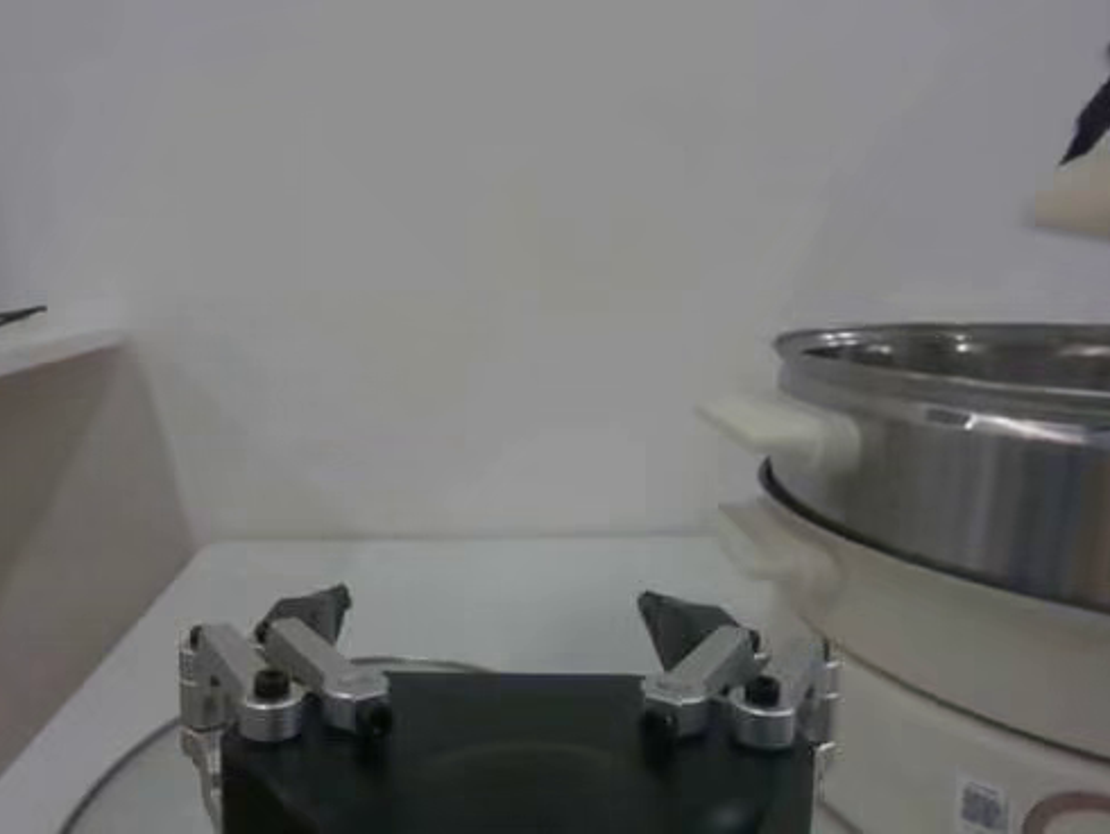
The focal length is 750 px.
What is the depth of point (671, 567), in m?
0.63
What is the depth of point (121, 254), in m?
0.66
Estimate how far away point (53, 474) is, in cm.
70.8
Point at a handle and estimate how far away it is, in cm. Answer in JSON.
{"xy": [805, 436], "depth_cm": 31.9}
